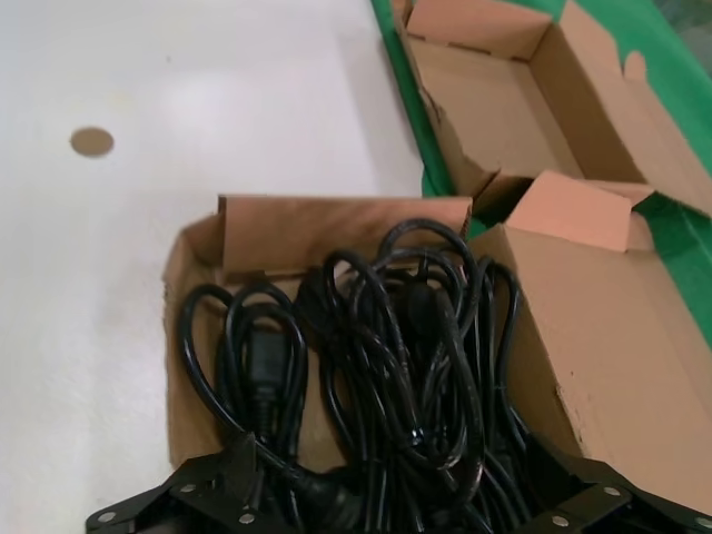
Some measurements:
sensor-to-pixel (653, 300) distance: 0.395 m
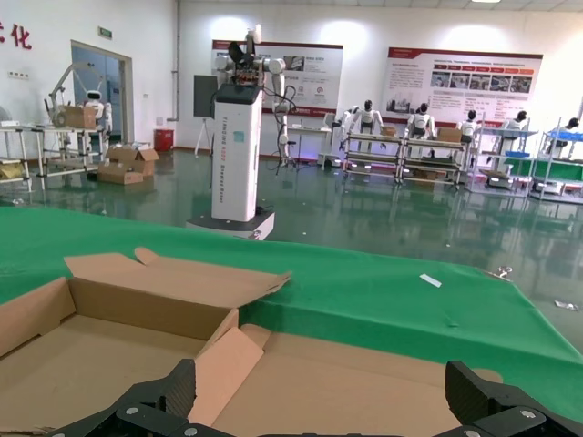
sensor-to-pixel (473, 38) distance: 5.735 m
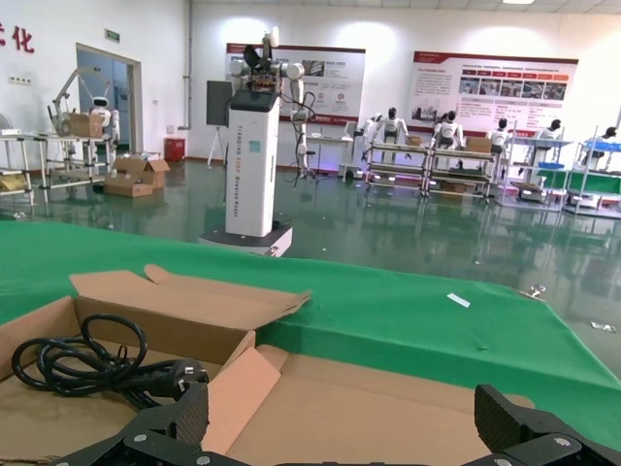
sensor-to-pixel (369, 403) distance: 0.405 m
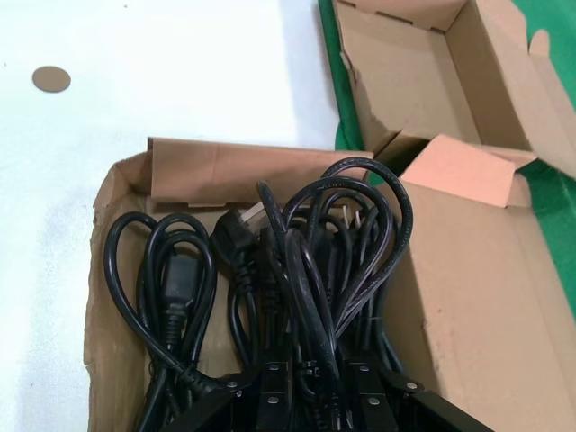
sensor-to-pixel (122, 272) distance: 0.224 m
